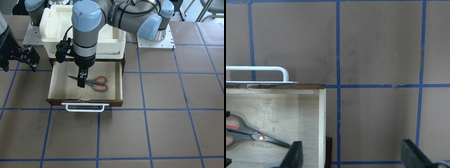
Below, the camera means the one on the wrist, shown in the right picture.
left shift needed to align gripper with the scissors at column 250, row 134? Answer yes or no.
Yes.
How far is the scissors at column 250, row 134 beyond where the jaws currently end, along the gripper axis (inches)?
7.6 inches.
